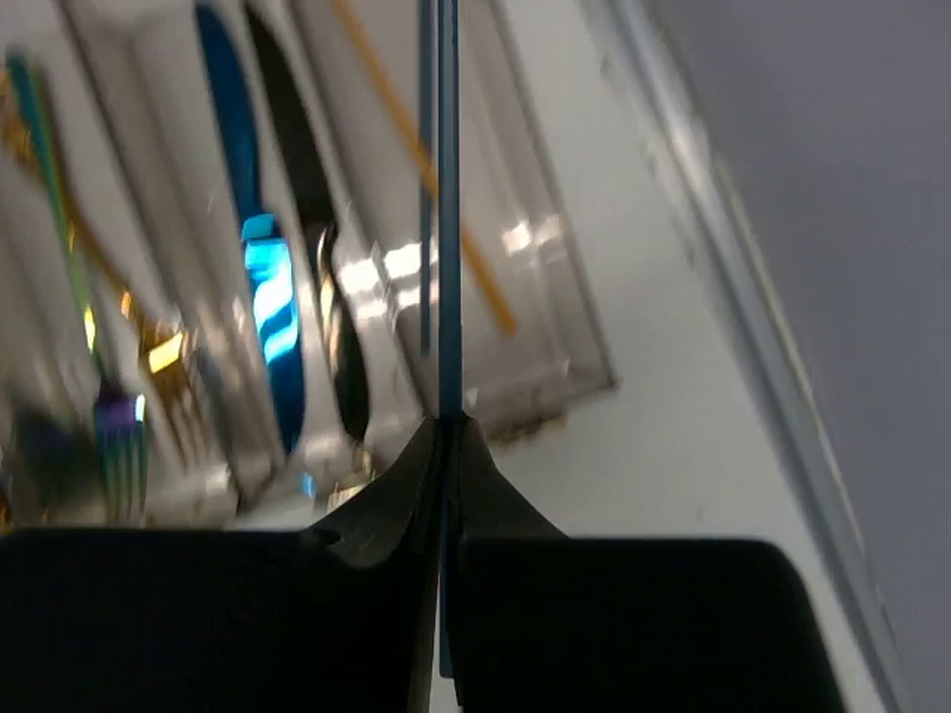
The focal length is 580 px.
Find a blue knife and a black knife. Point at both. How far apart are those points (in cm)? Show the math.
Blue knife: at (269, 271), depth ≈ 27.9 cm
Black knife: at (294, 140), depth ≈ 27.6 cm
Gap across the image ≈ 6.3 cm
Depth gap = 27.9 - 27.6 = 0.3 cm
Straight-line distance = √(gap across the image² + depth gap²) = √(6.3² + 0.3²) = 6.3 cm
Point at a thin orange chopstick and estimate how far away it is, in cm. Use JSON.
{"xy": [477, 259], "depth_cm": 29.1}
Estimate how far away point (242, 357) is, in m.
0.280
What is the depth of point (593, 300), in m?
0.299
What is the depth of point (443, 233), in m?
0.286
